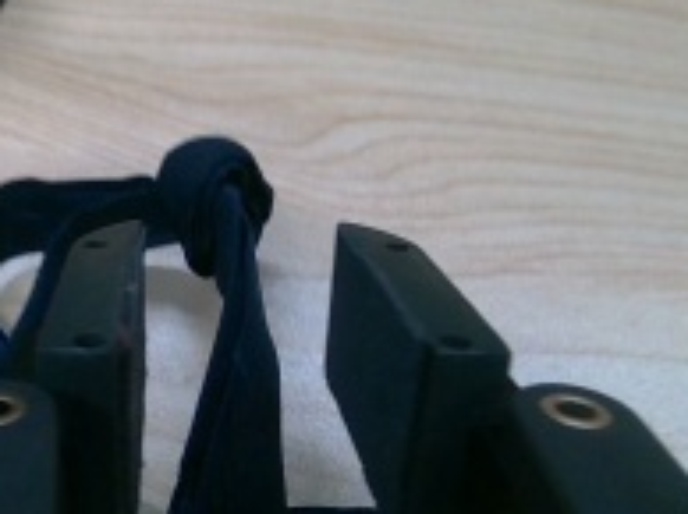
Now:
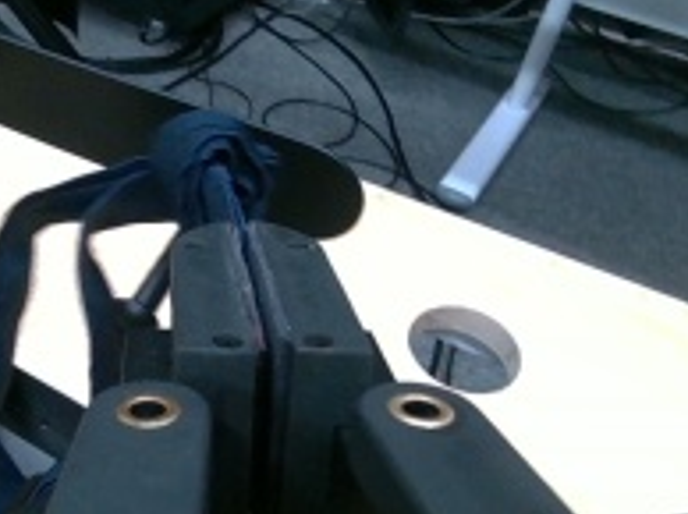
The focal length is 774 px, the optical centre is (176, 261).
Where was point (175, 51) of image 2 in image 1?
out of view
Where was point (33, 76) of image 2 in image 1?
moved
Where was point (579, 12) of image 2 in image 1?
out of view
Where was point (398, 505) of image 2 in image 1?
on the gripper
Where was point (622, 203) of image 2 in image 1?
out of view
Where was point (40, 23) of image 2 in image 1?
out of view
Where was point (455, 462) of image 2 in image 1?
on the gripper
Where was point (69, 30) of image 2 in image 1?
out of view
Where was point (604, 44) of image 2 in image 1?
out of view
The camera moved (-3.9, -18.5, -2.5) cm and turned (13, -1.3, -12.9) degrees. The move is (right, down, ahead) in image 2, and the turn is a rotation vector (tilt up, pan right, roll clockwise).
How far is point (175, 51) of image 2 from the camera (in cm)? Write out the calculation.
In image 1: out of view, so can't triangulate
Depth ≈ 167.9 cm
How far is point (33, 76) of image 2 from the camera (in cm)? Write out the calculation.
In image 1: it moved, so can't triangulate
Depth ≈ 15.6 cm
